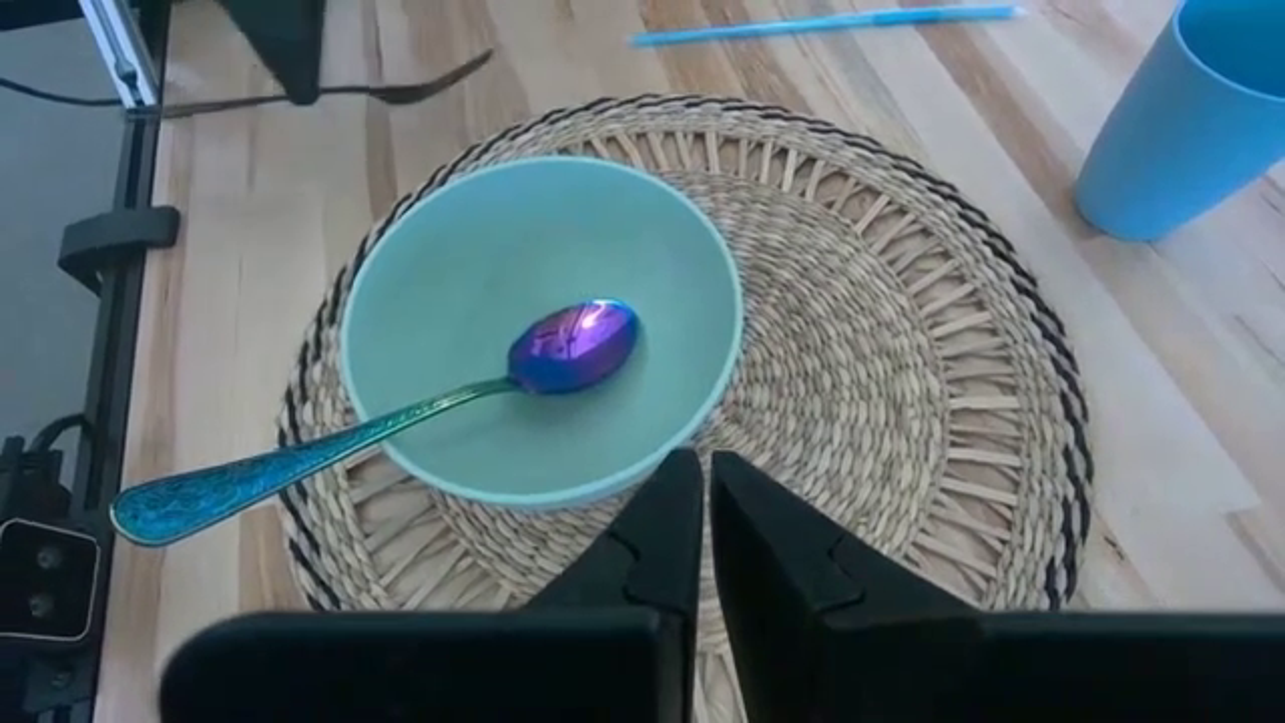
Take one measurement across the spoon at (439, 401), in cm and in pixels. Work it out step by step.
True size ≈ 19.0 cm
Opposite edges: (116, 531), (638, 322)
Size in pixels = √((638 − 116)² + (531 − 322)²) = 562 px
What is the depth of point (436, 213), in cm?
27.9
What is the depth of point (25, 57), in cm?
45.7
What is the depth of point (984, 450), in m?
0.285
